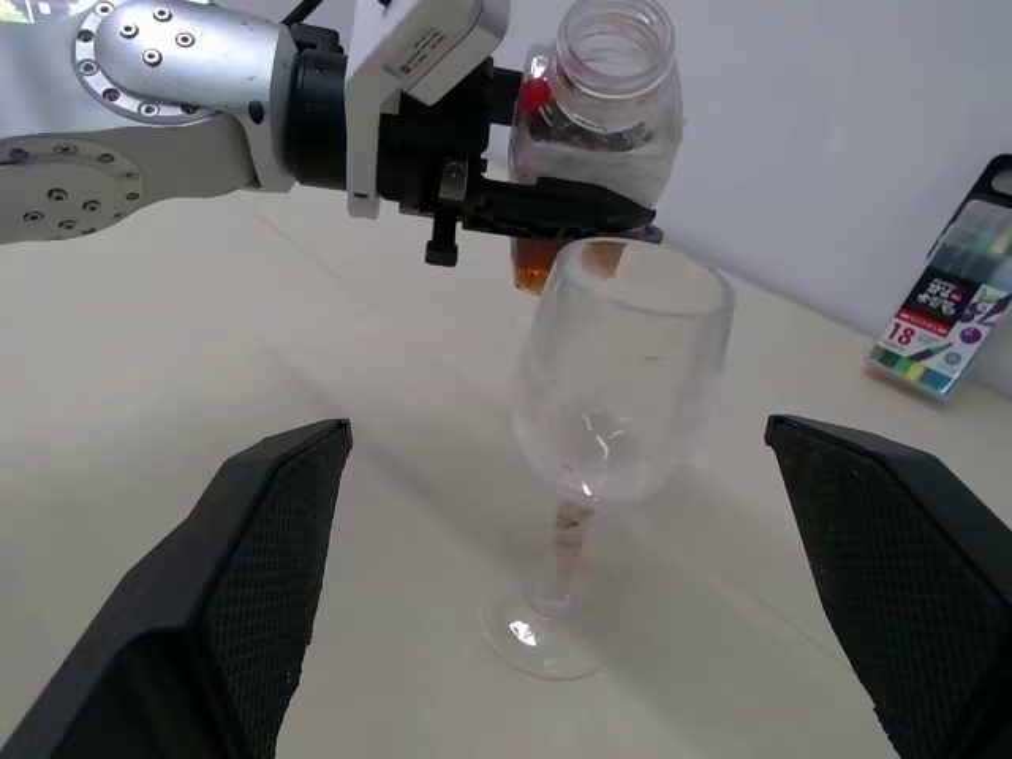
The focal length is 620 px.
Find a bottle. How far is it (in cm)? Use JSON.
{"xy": [598, 103], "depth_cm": 19.6}
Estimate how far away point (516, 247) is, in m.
0.250
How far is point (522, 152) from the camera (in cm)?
21.3
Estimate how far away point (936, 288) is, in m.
0.493
